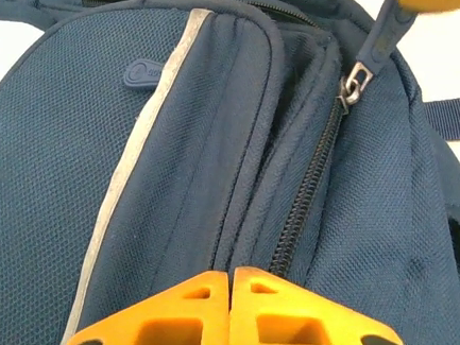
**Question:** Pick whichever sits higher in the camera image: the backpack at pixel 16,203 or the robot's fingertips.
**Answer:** The backpack at pixel 16,203 is higher in the camera image.

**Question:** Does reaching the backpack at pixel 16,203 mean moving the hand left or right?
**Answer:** Left, no doubt.

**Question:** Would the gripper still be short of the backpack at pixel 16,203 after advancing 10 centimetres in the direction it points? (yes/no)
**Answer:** No

